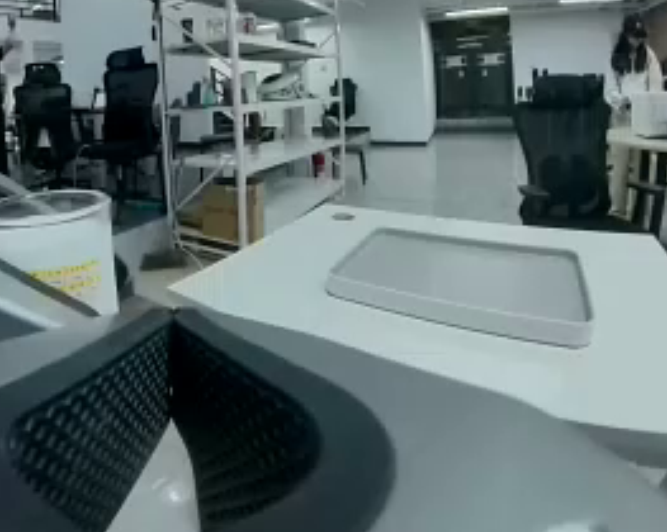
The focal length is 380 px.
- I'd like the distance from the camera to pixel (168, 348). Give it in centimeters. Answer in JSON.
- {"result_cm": 10.0}
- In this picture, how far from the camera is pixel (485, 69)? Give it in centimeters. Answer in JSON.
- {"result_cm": 558.2}
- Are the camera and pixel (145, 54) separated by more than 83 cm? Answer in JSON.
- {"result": true}
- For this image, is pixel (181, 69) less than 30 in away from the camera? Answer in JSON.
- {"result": false}
